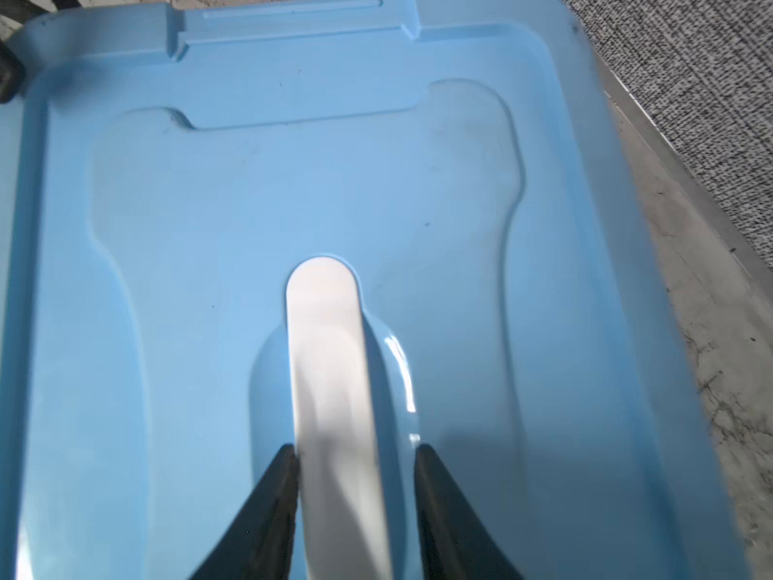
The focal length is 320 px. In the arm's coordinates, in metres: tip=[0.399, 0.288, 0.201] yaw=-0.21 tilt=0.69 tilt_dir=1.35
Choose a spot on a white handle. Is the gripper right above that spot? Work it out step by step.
White handle: at (330, 352)
Where the gripper would land: (355, 463)
Offset right in the picture ≈ -0.007 m
Offset up in the picture ≈ 0.030 m
Picture right, in the arm's axes = (cos(yaw), sin(yaw)) = (cos(-0.21), sin(-0.21)) = (0.978, -0.208)
Picture up, in the arm's axes = (-sin(yaw), cos(yaw)) = (0.208, 0.978)
Move = offset right * picture right + offset up * picture up = -0.007 * (0.978, -0.208) + 0.030 * (0.208, 0.978) = (-0.001, 0.031) m
Target = tip + move = (0.399, 0.288) + (-0.001, 0.031) = (0.398, 0.319) m
Distance to move = sqrt((-0.001)^2 + 0.031^2) = 0.031 m
Lined up (within 0.02 m)? 0.031 >= 0.02, so no
